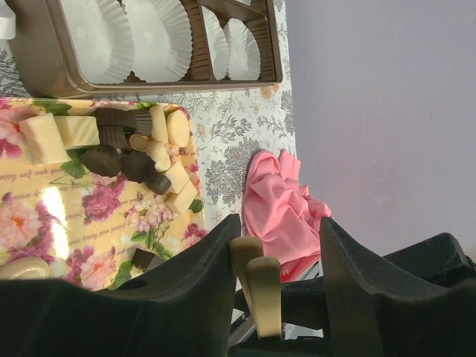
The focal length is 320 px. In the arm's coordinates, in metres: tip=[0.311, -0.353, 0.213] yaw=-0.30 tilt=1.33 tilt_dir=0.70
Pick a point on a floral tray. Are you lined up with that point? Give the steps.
Floral tray: at (53, 212)
Going straight down, the gripper lands at: (36, 215)
Gap right in the image ≈ 0.012 m
Gap up in the image ≈ 0.003 m
Image right, in the arm's axes = (cos(yaw), sin(yaw)) = (cos(-0.30), sin(-0.30)) = (0.955, -0.296)
Image up, in the arm's axes = (-sin(yaw), cos(yaw)) = (0.296, 0.955)
Move = gap right * image right + gap up * image up = 0.012 * (0.955, -0.296) + 0.003 * (0.296, 0.955) = (0.012, -0.001) m
Goal = tip + move = (0.311, -0.353) + (0.012, -0.001) = (0.323, -0.354) m
Distance to move = sqrt(0.012^2 + (-0.001)^2) = 0.012 m
Lined up (within 0.02 m)? 0.012 < 0.02, so yes
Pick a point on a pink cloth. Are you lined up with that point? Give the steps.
Pink cloth: at (283, 213)
Going straight down, the gripper lands at: (36, 215)
Gap right in the image ≈ 0.307 m
Gap up in the image ≈ -0.002 m
Image right, in the arm's axes = (cos(yaw), sin(yaw)) = (cos(-0.30), sin(-0.30)) = (0.955, -0.296)
Image up, in the arm's axes = (-sin(yaw), cos(yaw)) = (0.296, 0.955)
Move = gap right * image right + gap up * image up = 0.307 * (0.955, -0.296) + (-0.002) * (0.296, 0.955) = (0.293, -0.093) m
Goal = tip + move = (0.311, -0.353) + (0.293, -0.093) = (0.604, -0.446) m
Distance to move = sqrt(0.293^2 + (-0.093)^2) = 0.307 m
Lined up (within 0.02 m)? 0.307 >= 0.02, so no
